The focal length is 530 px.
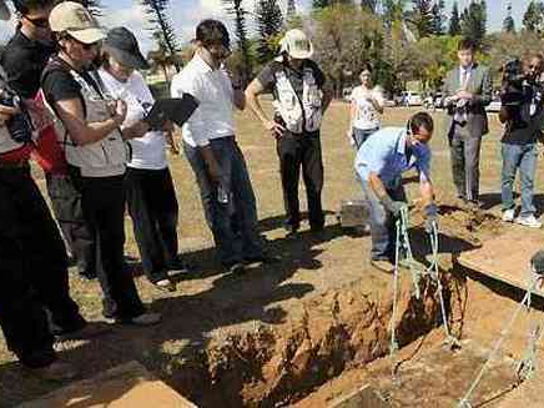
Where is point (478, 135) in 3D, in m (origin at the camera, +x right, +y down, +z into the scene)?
(2.41, -0.80, 6.00)

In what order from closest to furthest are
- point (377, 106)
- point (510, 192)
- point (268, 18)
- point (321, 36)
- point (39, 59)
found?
point (39, 59) → point (510, 192) → point (377, 106) → point (321, 36) → point (268, 18)

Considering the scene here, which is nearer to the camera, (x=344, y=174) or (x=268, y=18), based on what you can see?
(x=344, y=174)

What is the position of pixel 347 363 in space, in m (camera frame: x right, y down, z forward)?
(0.65, 1.38, 4.52)

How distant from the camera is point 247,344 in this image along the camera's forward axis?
387 centimetres

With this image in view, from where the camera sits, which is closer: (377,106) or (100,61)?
(100,61)

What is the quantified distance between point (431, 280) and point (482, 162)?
570 centimetres

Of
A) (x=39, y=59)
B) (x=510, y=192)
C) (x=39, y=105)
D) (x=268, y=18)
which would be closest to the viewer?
(x=39, y=105)

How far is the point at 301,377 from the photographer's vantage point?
425 cm

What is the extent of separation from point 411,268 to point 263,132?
35.0 feet

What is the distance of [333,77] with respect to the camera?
39794 mm

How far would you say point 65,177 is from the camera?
4.04 metres

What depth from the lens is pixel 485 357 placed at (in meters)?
4.50

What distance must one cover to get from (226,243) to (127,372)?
70.8 inches

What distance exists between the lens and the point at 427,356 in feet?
15.4

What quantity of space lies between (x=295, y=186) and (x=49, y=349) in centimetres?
297

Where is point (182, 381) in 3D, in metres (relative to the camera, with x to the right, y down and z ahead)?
(-0.58, 1.16, 3.54)

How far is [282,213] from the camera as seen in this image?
6.76 m

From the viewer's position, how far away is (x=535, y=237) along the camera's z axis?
5.19m

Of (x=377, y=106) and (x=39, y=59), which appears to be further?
(x=377, y=106)

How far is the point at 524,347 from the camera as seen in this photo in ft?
14.3

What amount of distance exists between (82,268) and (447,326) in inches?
130

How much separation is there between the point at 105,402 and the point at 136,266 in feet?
7.23
